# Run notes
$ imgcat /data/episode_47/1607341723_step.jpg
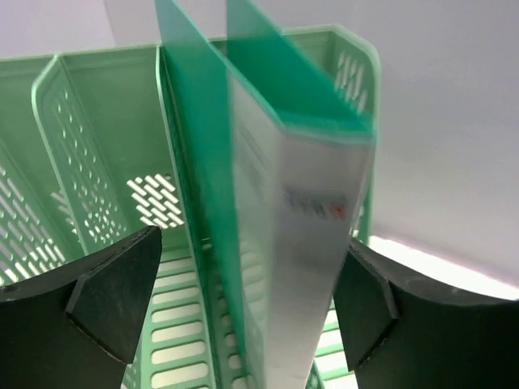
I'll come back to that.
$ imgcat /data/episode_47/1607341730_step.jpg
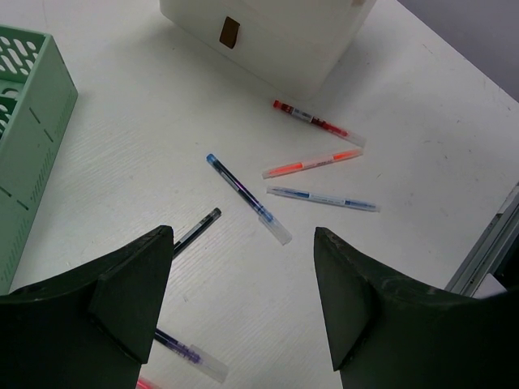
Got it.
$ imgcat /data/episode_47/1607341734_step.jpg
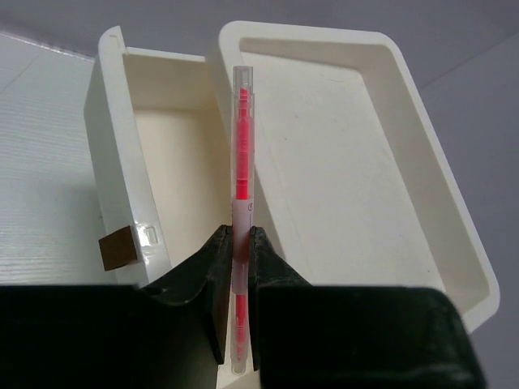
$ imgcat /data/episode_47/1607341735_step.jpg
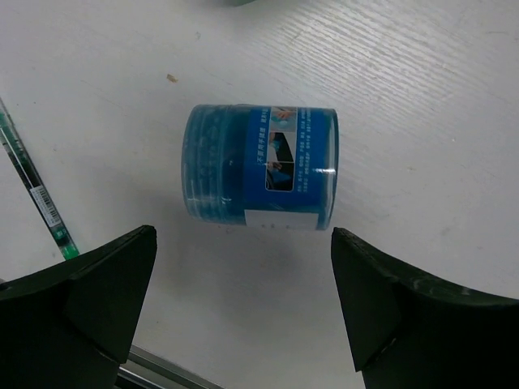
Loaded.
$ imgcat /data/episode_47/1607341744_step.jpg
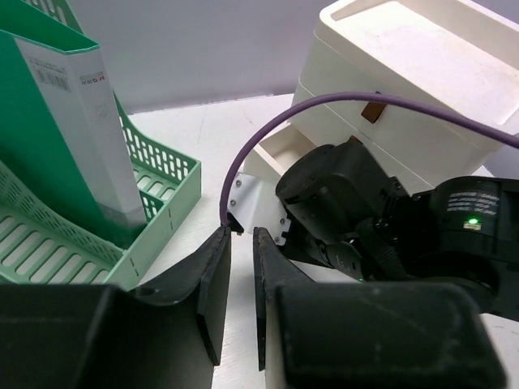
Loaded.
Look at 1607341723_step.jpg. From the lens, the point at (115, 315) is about 10.3 cm away.
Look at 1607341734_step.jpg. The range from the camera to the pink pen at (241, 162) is 13.8 cm.
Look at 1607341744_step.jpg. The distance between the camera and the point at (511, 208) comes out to 19.1 cm.
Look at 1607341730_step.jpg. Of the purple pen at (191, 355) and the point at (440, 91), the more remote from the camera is the point at (440, 91).
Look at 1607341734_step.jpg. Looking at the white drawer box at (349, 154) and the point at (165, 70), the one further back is the white drawer box at (349, 154).
